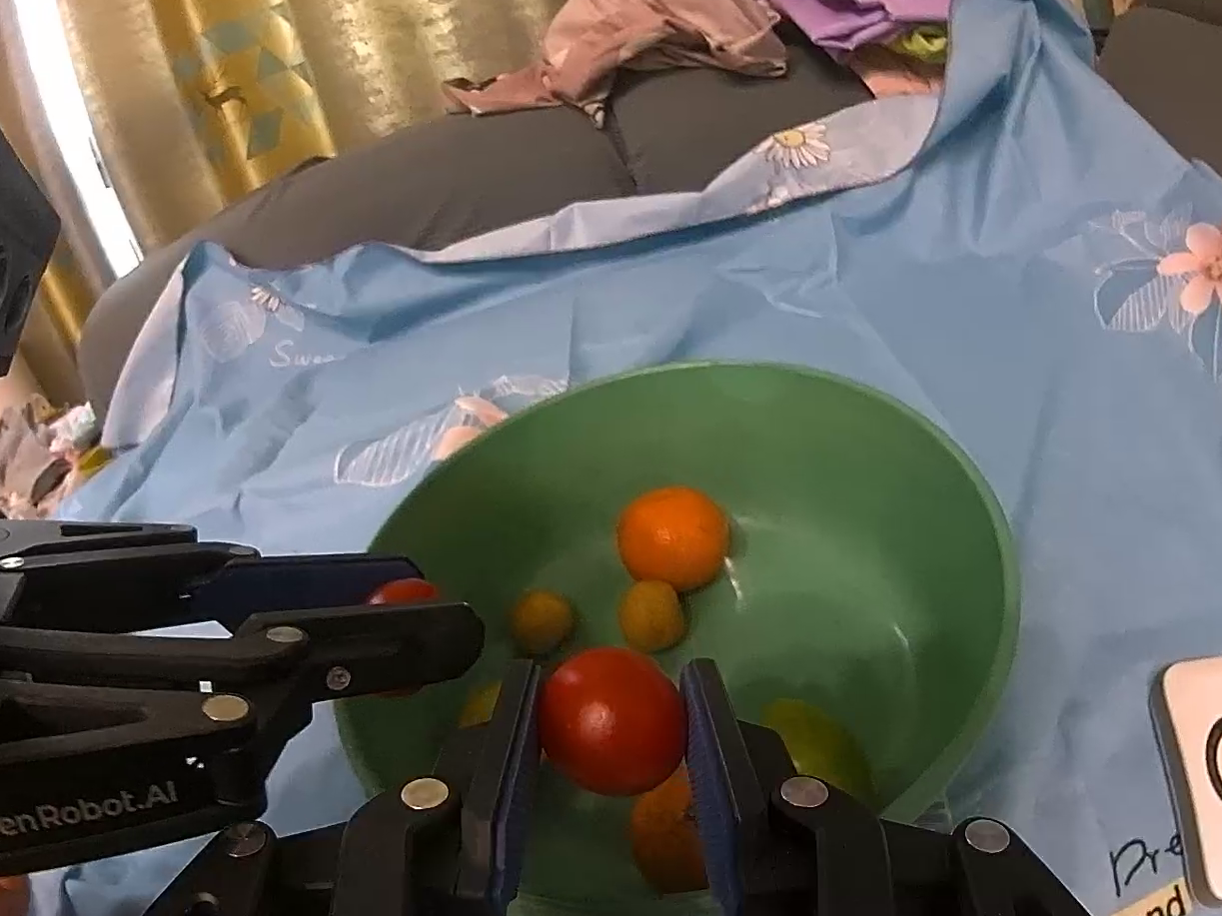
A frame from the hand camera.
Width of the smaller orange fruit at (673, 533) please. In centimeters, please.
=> 4.5 cm
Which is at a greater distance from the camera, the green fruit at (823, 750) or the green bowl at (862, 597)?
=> the green bowl
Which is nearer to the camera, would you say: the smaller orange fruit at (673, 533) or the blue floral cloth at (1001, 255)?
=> the smaller orange fruit
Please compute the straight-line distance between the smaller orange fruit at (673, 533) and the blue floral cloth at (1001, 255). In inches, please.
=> 17.7 in
